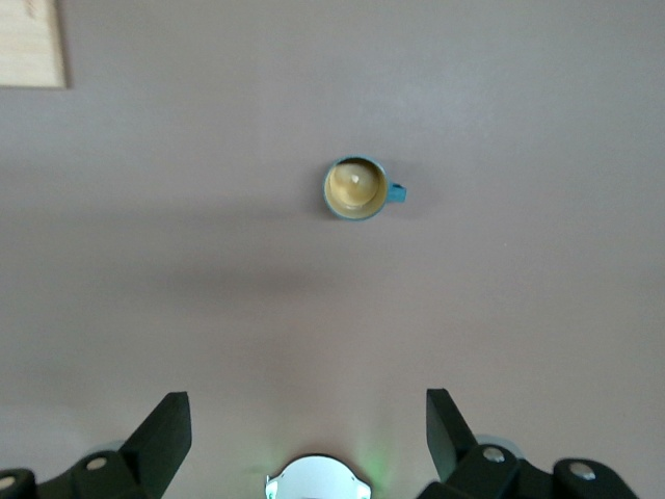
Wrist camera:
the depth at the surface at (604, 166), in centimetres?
56.5
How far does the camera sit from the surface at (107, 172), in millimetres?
600
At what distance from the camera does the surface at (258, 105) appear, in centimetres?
56.7
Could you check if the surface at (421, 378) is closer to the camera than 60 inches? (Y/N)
Y.
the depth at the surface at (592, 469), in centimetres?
9.4
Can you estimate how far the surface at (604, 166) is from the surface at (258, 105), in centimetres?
49.8
